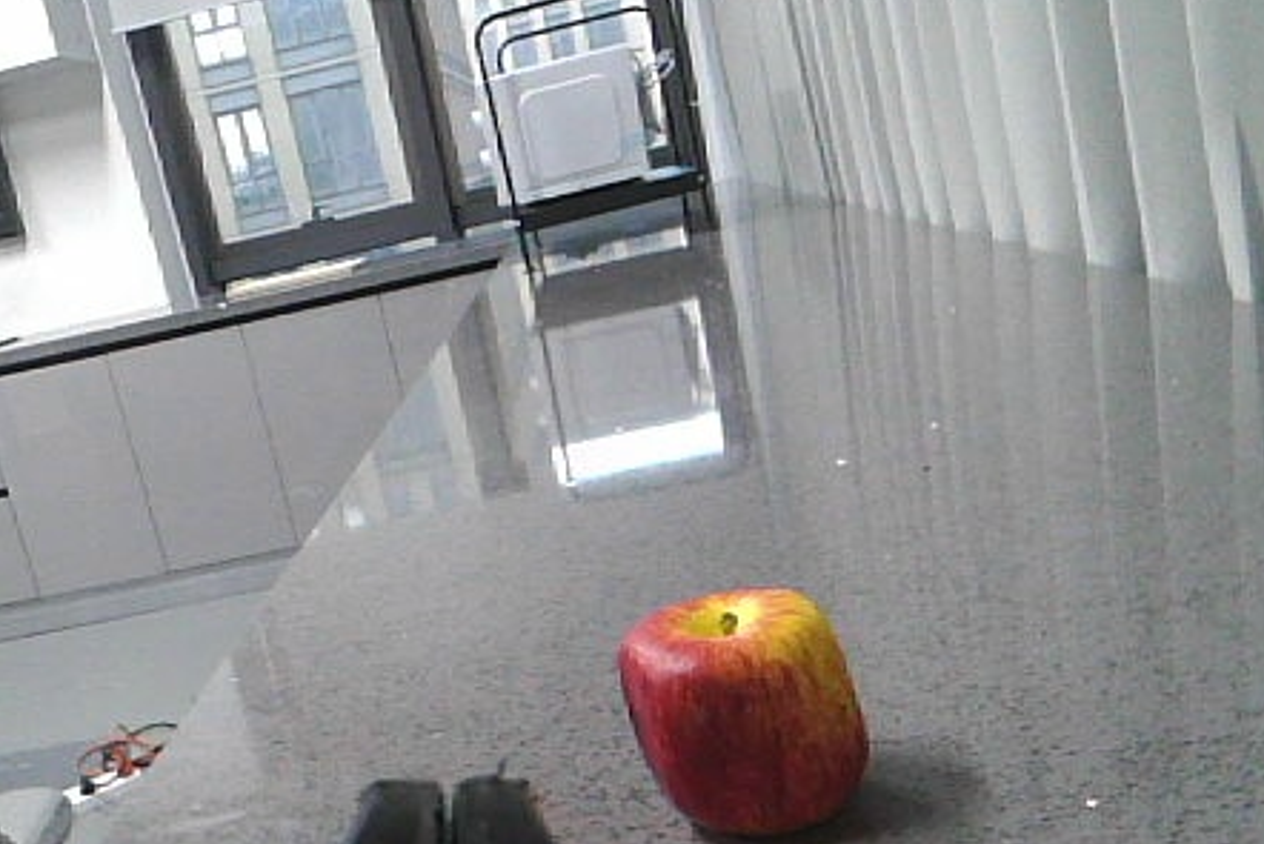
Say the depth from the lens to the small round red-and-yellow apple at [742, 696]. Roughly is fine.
0.40 metres
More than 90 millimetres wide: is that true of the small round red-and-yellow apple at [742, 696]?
Nope
